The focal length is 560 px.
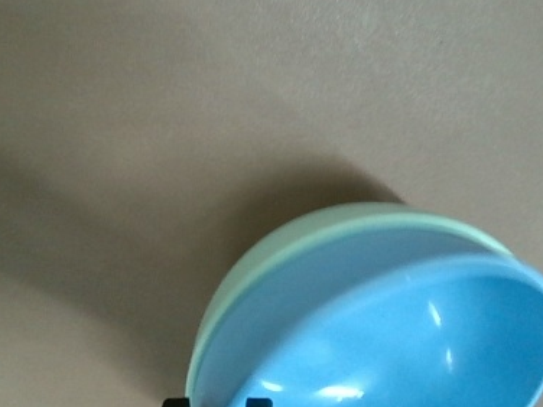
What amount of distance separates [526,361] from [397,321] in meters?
0.051

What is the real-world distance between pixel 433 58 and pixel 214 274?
12.3 cm

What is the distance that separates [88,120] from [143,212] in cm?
4.1

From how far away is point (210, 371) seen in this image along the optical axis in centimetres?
16.6

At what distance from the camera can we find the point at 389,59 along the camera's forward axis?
0.215 m

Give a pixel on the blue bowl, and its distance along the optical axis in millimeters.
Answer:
(387, 381), 244 millimeters

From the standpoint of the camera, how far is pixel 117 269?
0.743ft

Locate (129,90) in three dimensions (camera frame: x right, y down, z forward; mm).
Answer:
(-51, -41, 200)

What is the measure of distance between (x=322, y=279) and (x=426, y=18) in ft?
0.366

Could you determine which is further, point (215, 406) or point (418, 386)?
point (418, 386)

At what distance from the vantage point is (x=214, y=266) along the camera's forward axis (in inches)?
9.20

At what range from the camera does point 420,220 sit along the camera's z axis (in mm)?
194

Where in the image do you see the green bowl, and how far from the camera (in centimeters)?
(286, 256), 17.7 centimeters

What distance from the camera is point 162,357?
0.248 meters

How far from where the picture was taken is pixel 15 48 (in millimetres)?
187

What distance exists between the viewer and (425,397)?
0.785 feet

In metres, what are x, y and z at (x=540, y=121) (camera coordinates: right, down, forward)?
(0.113, -0.034, 0.238)

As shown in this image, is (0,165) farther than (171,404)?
Yes

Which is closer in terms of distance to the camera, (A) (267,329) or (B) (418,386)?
(A) (267,329)
